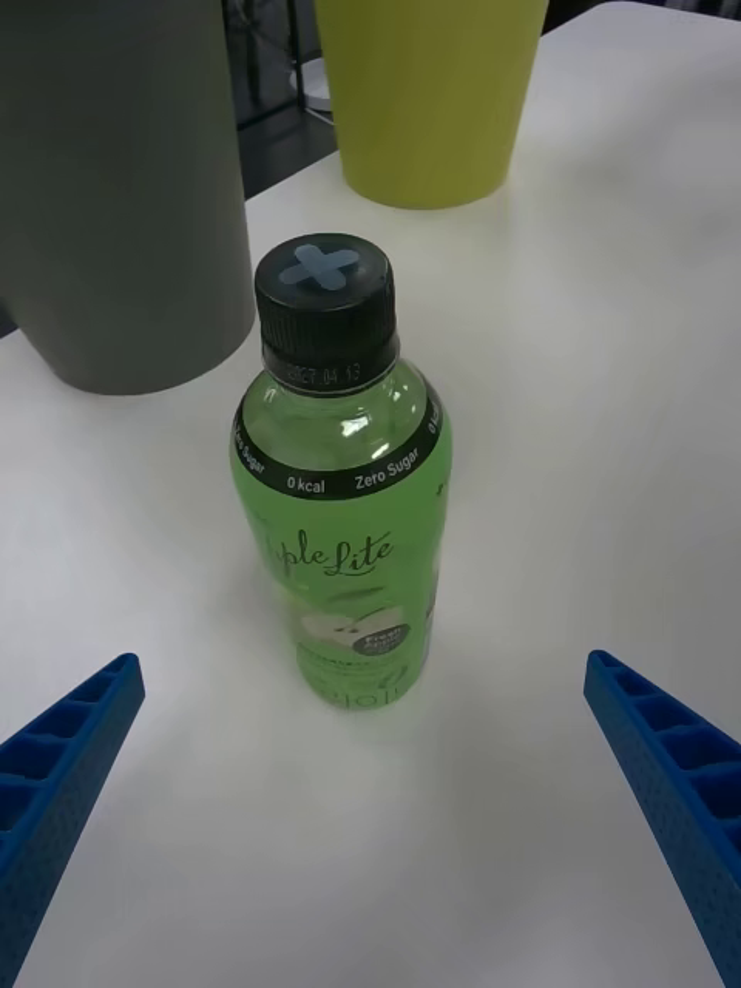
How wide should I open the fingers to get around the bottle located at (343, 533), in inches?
about 2.3 in
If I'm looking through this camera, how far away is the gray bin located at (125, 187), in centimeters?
about 30.0 cm
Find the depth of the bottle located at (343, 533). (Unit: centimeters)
about 15.5 cm
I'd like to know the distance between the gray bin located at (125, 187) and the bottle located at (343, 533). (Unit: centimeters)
about 24.7 cm
